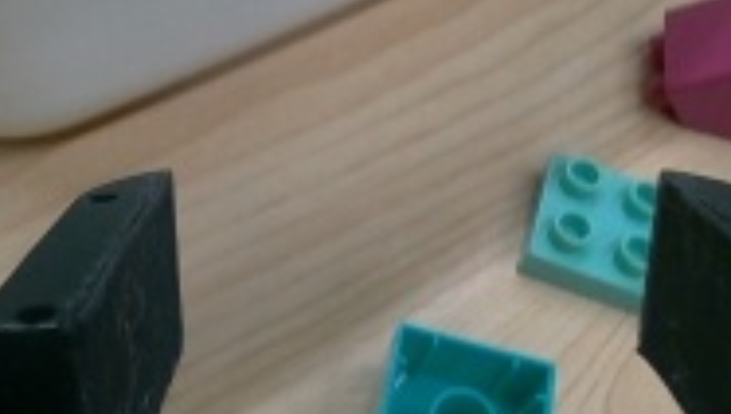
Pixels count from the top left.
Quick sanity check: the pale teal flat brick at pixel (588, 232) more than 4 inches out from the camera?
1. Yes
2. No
1
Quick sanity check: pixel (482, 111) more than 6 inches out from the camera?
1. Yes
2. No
1
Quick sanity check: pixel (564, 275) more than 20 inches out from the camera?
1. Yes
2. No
2
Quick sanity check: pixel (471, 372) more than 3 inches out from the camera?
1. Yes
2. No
1
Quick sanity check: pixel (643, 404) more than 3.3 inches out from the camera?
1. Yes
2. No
1
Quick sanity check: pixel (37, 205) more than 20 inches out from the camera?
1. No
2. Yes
1
